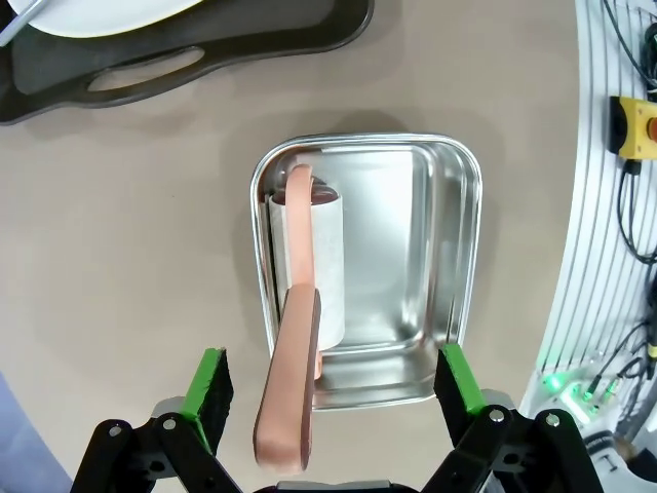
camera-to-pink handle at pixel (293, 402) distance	125 millimetres
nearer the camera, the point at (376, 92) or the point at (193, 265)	The point at (376, 92)
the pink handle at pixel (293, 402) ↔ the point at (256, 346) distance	178 millimetres
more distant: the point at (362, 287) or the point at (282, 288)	The point at (362, 287)
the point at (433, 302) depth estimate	276 millimetres
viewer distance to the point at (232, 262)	266 millimetres
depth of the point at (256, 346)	295 millimetres
